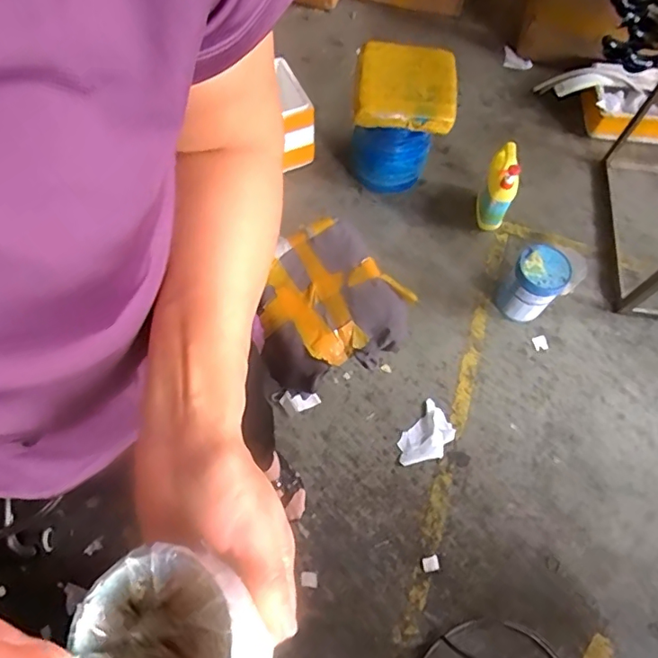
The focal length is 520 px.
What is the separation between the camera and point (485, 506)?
46.54 inches

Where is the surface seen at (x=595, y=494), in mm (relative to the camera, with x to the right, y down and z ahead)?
(604, 376, 1178)

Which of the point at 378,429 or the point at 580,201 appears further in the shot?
the point at 580,201

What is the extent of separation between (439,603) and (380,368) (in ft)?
1.741

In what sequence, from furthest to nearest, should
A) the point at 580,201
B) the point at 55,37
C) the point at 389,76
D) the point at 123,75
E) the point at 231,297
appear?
the point at 580,201, the point at 389,76, the point at 231,297, the point at 123,75, the point at 55,37

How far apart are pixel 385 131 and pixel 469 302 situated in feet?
1.574

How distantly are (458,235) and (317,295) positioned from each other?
0.589m

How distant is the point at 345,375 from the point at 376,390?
0.276ft

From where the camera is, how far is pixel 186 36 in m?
0.195

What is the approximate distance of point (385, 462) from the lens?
1.218 meters

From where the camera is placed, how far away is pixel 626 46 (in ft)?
3.135

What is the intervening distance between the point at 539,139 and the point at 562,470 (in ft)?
3.013

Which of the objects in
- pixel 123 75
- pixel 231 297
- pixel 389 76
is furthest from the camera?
pixel 389 76

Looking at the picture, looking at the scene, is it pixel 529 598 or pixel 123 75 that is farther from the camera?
pixel 529 598

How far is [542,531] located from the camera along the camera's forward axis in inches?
45.42

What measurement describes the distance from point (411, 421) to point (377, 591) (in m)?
0.381

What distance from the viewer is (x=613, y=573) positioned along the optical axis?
43.98 inches

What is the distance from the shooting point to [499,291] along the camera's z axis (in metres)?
1.324

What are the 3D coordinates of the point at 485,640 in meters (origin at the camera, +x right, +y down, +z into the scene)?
(0.327, 0.649, 1.084)

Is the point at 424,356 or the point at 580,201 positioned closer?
the point at 424,356

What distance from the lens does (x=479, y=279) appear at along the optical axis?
4.554ft

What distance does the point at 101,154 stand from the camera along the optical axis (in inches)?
7.94

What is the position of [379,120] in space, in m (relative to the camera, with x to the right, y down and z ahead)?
(0.119, -0.486, 1.213)
